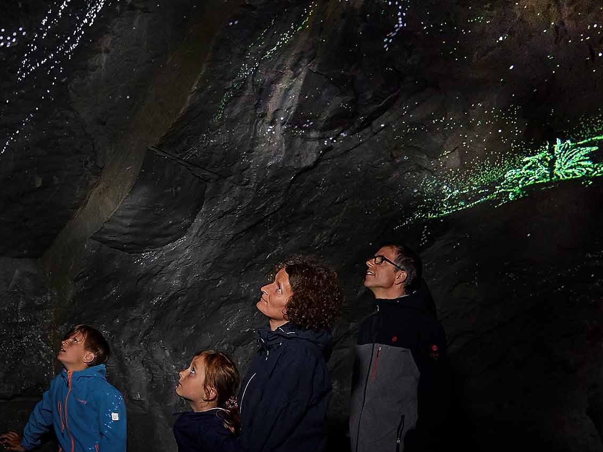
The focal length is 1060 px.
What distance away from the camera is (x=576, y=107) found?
5.57m

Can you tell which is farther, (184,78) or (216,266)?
(216,266)

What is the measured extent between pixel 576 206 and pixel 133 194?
113 inches

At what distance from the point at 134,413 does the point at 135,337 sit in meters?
0.39

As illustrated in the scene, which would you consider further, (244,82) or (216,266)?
(216,266)

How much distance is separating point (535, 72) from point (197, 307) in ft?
6.52

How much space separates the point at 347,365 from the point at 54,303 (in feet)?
6.30

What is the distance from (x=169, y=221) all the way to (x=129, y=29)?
104cm

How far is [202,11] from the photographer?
4159 millimetres

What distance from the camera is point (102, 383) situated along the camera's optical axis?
4113 millimetres

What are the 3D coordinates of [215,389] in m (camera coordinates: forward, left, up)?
(3.16, 0.26, -0.48)

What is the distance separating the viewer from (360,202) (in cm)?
538

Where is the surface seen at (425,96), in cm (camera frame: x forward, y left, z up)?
(500, -56, 60)

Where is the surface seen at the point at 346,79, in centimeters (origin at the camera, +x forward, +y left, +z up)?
(468, -19, 64)

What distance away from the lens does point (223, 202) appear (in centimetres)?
490

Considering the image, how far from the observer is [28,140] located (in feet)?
14.0

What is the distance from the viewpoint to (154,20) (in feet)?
13.4

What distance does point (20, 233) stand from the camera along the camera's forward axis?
4702mm

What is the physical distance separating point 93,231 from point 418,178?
169cm

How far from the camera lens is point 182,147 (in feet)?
14.8

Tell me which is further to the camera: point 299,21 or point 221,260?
point 221,260
